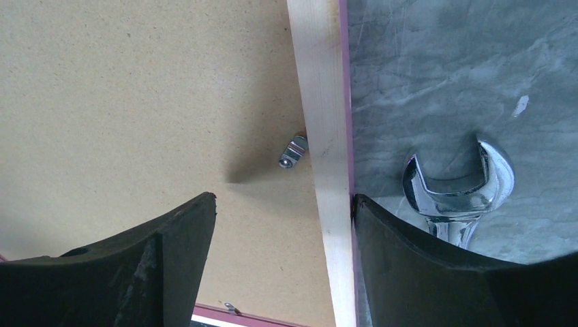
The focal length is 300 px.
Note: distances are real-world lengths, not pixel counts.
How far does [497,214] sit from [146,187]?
202 millimetres

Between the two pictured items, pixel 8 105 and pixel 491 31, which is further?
pixel 8 105

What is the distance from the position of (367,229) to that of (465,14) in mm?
82

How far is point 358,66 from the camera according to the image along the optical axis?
0.11 m

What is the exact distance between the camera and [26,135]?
0.632 feet

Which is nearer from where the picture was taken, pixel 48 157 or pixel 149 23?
pixel 149 23

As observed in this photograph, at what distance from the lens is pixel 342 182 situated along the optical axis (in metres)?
0.13

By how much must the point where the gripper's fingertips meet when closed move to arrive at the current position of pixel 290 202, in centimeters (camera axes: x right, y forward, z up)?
(0.4, 1.8, -0.4)

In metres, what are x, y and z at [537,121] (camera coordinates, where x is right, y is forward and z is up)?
(0.091, 0.109, 0.015)

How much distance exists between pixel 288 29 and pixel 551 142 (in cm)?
10.9

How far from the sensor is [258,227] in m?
0.19

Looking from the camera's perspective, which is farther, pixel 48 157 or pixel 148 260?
pixel 48 157

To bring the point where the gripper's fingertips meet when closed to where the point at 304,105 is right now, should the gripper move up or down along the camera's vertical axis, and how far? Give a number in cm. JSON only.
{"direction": "up", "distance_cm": 4.1}

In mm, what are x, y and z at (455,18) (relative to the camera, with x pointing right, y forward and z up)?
(52, 95, 47)

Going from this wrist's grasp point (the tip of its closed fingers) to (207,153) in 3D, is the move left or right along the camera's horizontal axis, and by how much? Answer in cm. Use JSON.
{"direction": "left", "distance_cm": 4.1}

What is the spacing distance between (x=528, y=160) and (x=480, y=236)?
0.167 ft

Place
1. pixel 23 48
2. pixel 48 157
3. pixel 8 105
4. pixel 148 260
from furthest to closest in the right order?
pixel 48 157 → pixel 8 105 → pixel 23 48 → pixel 148 260

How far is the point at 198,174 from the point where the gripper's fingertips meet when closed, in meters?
0.06

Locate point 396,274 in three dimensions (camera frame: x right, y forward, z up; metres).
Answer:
(0.030, 0.085, -0.033)

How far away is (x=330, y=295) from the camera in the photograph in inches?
8.60

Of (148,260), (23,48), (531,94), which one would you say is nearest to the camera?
(148,260)

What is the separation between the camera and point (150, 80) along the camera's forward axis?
140 mm

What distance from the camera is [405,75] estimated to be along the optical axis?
4.34 inches

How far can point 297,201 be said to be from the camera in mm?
166

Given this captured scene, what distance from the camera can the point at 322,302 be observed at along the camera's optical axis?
0.23 meters

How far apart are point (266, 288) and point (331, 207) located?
13.0cm

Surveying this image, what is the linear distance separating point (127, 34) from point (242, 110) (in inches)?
2.32
